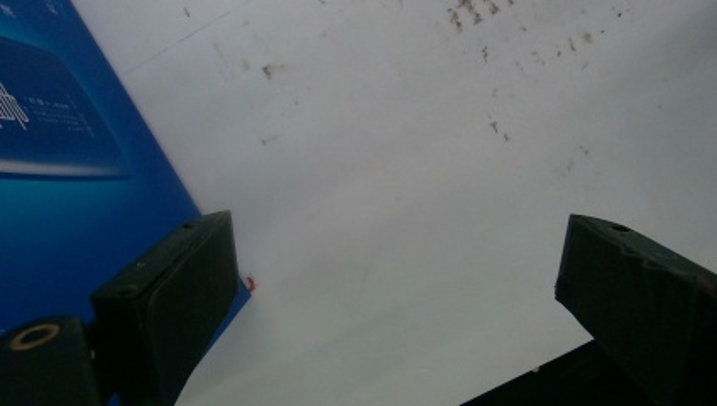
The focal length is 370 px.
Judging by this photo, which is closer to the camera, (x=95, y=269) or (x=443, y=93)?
(x=95, y=269)

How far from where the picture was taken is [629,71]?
22.5cm

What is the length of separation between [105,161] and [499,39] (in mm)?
224

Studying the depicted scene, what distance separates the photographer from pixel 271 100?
226 mm

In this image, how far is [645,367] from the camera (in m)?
0.070

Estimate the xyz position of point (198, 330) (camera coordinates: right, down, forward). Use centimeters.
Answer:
(-3.4, 2.7, 7.8)

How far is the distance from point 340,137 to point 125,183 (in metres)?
0.118

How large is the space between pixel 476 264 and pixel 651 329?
17.7cm

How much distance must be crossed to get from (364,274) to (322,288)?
29 mm

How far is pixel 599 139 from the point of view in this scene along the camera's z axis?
0.758 feet

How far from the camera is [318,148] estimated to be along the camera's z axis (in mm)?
230

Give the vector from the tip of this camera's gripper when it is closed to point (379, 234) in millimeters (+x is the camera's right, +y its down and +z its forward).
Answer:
(4, 12, 125)

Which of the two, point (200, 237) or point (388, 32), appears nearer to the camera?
point (200, 237)

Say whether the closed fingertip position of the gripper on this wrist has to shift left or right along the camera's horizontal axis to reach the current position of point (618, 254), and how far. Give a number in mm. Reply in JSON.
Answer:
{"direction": "right", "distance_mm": 45}

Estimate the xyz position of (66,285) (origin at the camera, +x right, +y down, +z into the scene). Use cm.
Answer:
(-9.2, 2.6, 11.4)

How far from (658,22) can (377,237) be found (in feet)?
0.706

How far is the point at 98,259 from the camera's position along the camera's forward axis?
138 mm

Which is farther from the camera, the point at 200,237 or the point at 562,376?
the point at 562,376

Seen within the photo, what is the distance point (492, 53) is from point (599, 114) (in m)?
0.078

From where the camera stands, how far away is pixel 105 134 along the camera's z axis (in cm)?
18.0

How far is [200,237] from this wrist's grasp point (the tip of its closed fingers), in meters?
0.055

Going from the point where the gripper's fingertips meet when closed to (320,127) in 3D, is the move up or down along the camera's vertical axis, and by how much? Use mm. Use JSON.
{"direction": "up", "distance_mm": 55}

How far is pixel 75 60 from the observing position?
187 mm

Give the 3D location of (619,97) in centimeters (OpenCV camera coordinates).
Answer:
(16.3, -6.6, 22.7)

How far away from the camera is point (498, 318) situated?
24.8 cm

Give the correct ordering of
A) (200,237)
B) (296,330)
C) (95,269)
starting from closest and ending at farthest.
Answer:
1. (200,237)
2. (95,269)
3. (296,330)

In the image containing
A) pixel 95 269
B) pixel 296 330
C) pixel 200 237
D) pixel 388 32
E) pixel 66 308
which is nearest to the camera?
pixel 200 237
